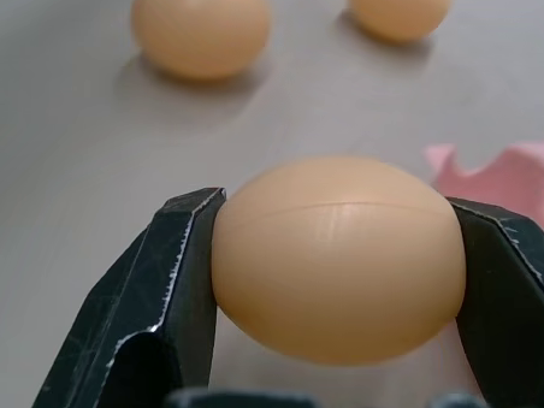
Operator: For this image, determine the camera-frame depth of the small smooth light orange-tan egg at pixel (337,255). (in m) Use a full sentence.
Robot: Seen from the camera, the small smooth light orange-tan egg at pixel (337,255) lies at a depth of 0.075 metres.
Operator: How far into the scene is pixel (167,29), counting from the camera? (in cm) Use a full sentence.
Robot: The camera sees pixel (167,29) at a depth of 15.2 centimetres.
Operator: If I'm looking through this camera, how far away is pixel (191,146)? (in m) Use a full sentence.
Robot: The z-distance from the camera to pixel (191,146) is 0.159 metres.
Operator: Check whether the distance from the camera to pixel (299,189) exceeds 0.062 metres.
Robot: Yep
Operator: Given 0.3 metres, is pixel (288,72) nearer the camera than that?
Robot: Yep
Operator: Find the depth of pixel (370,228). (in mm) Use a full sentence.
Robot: In camera coordinates, pixel (370,228) has a depth of 76 millimetres.
